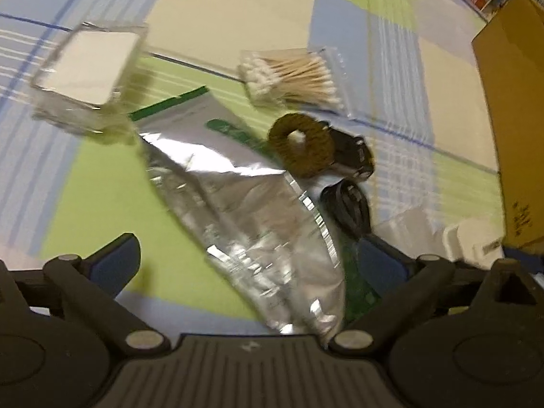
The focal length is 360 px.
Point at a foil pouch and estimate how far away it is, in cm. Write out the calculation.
Pixel: (261, 230)
Opposite edges: (203, 246), (293, 178)
Apparent size = √((293 − 203)² + (246 − 178)²) = 113 px
Actual size ≈ 6.5 cm
Depth = focal length × actual size ÷ apparent size = 360 × 6.5 ÷ 113 = 20.7 cm
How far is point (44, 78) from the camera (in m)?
0.20
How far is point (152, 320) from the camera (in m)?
0.18
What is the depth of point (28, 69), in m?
0.23
